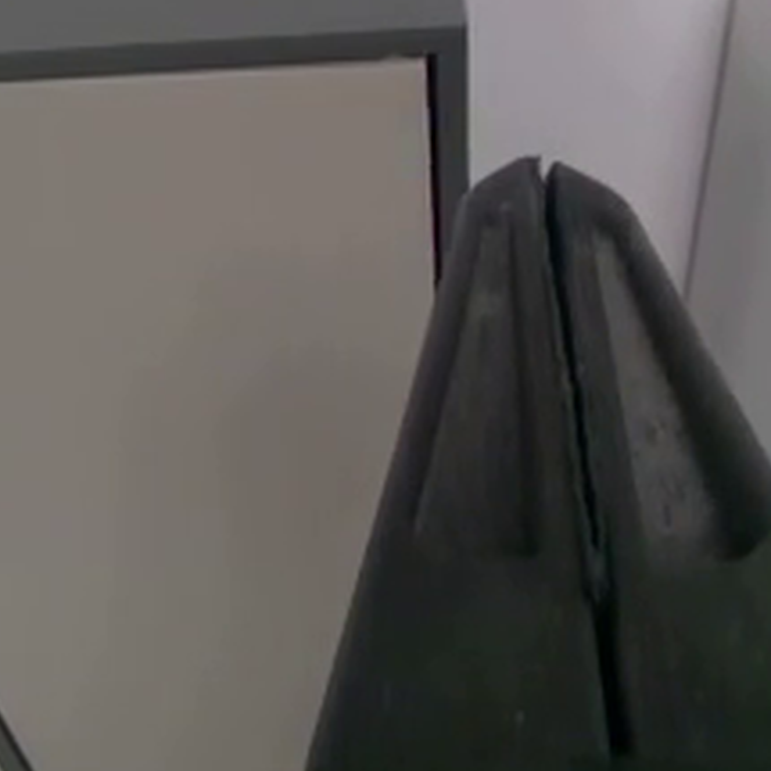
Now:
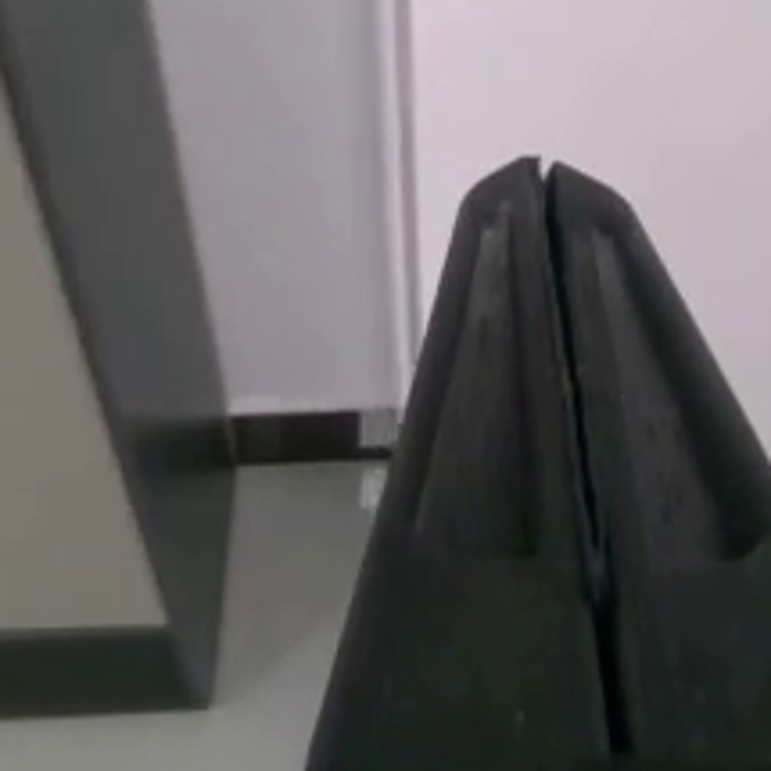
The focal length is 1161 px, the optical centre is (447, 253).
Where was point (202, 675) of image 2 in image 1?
out of view
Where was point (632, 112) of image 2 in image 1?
out of view
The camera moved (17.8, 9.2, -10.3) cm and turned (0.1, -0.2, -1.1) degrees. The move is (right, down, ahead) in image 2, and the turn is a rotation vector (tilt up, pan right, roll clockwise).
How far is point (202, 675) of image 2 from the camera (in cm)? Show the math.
Match in image 1: out of view, so can't triangulate
Depth ≈ 76.9 cm
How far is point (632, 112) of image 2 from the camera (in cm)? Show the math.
Match in image 1: out of view, so can't triangulate
Depth ≈ 48.3 cm
